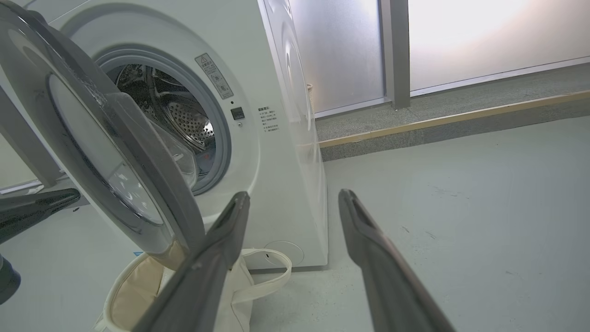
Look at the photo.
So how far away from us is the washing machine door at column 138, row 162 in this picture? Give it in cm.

24.1 centimeters

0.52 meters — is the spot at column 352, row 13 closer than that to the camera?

No

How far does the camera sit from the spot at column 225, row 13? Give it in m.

0.351 meters

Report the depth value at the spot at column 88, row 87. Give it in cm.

21.9 centimeters

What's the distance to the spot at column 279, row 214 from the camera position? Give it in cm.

55.2 centimeters

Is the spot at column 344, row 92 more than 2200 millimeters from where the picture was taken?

No

